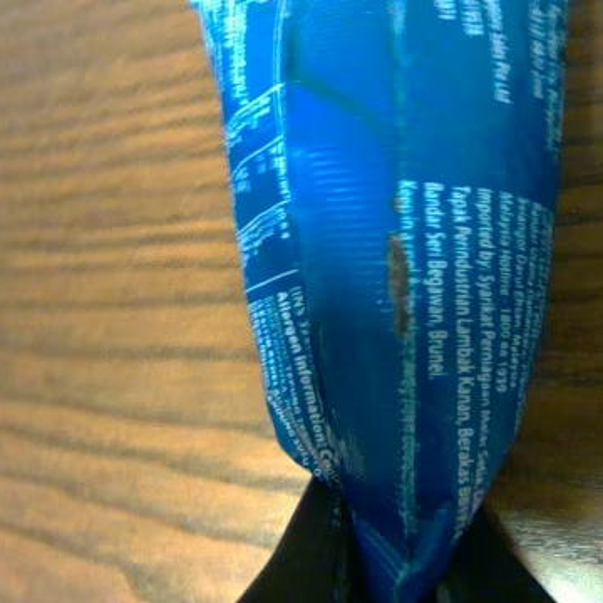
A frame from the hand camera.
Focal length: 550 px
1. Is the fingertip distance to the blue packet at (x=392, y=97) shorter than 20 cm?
yes
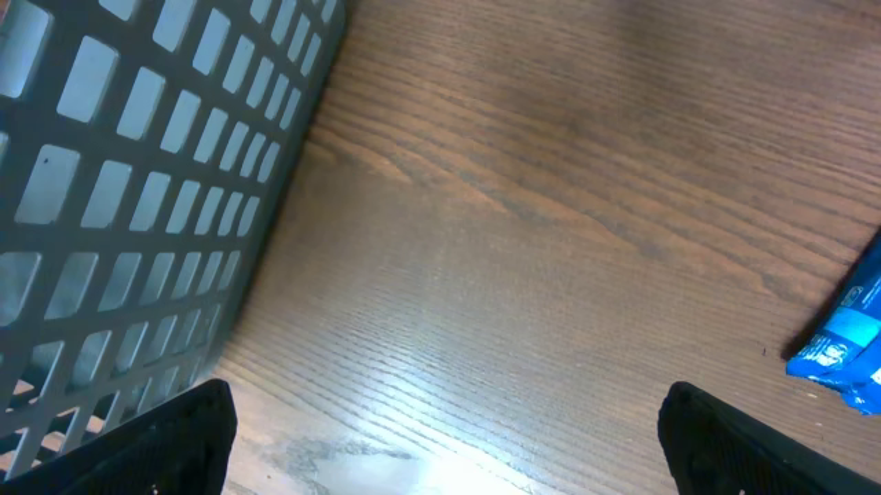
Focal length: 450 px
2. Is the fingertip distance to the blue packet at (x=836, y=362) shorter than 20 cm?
no
